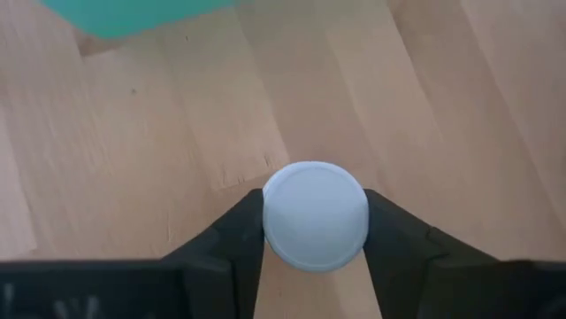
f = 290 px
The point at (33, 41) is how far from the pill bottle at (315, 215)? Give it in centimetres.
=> Straight line: 19.2 centimetres.
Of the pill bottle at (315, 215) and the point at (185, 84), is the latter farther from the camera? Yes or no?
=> yes
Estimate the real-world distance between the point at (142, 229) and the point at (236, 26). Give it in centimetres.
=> Around 12.9 centimetres.
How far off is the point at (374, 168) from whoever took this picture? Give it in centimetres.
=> Looks like 16.6 centimetres.
